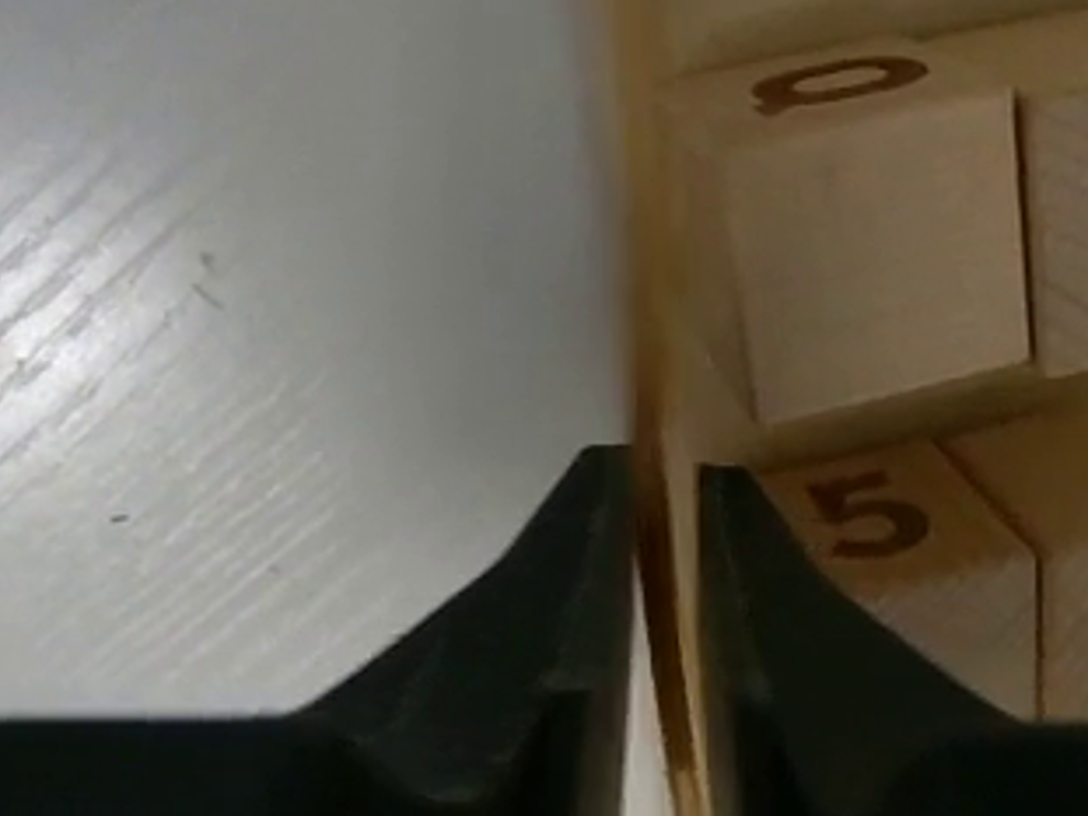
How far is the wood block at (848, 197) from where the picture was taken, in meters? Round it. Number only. 0.13
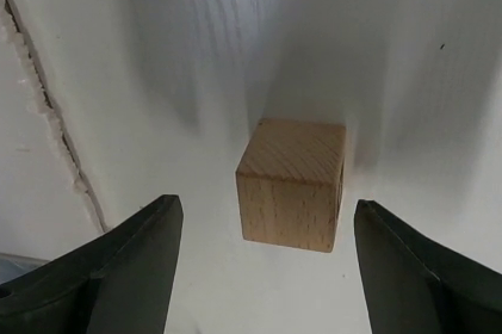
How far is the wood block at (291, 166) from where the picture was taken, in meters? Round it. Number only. 0.13
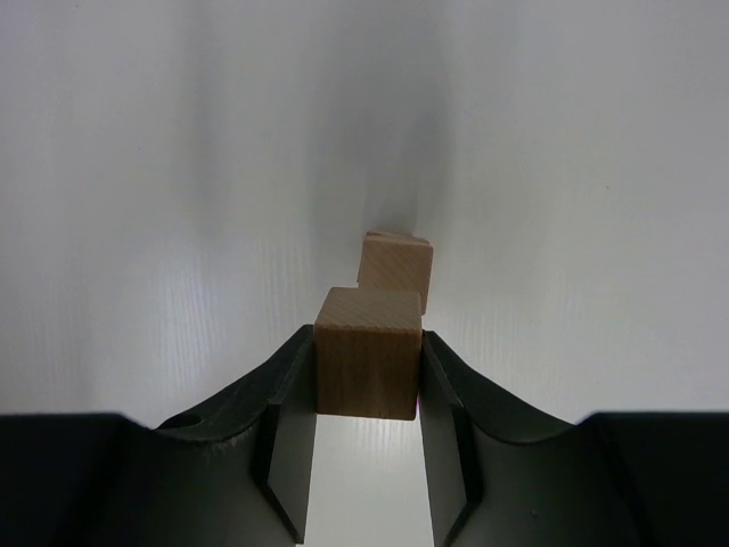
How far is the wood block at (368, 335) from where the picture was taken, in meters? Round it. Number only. 0.12
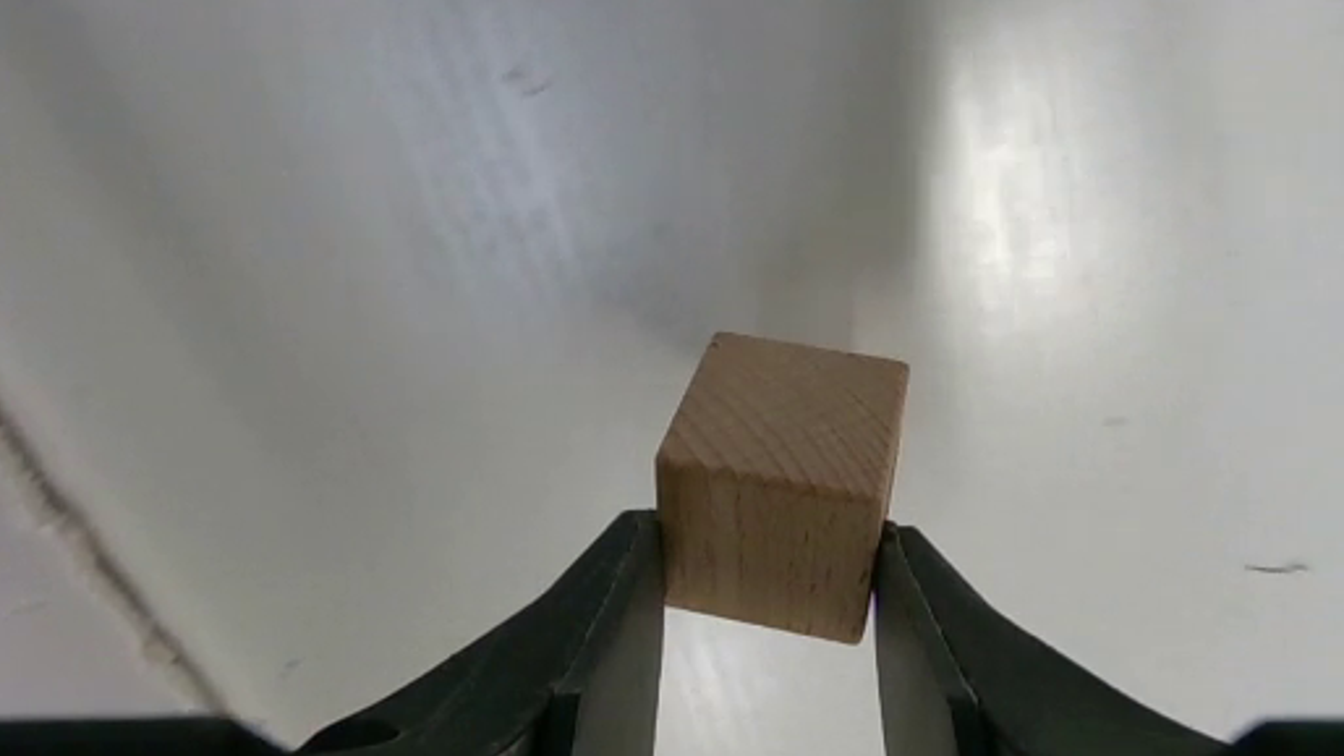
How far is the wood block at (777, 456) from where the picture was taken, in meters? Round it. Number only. 0.13
